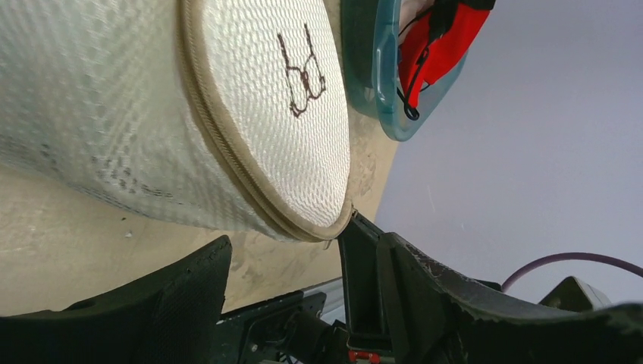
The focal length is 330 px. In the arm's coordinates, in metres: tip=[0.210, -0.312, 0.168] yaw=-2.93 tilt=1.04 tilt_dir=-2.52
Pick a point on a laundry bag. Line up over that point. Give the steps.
Laundry bag: pixel (173, 98)
Going straight down, the gripper lands at: (307, 239)
Error right in the picture ≈ -0.038 m
Error up in the picture ≈ 0.067 m
Picture right, in the arm's axes = (cos(yaw), sin(yaw)) = (cos(-2.93), sin(-2.93)) = (-0.978, -0.210)
Picture up, in the arm's axes = (-sin(yaw), cos(yaw)) = (0.210, -0.978)
Move = error right × picture right + error up × picture up = -0.038 × (-0.978, -0.210) + 0.067 × (0.210, -0.978) = (0.051, -0.058) m
New position = tip + move = (0.210, -0.312) + (0.051, -0.058) = (0.261, -0.370) m
Length of the move = √(0.051² + (-0.058)²) = 0.077 m
Lined up before moving (within 0.02 m)? 0.077 ≥ 0.02, so no
